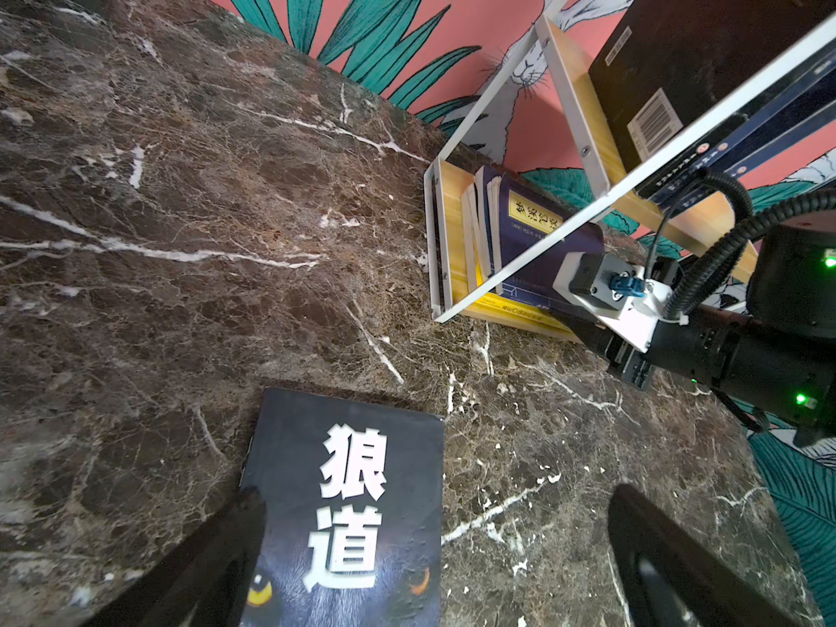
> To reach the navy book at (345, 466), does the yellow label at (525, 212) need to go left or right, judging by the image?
Left
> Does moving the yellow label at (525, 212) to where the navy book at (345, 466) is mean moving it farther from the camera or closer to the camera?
Closer
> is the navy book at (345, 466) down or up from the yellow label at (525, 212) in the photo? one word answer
Down
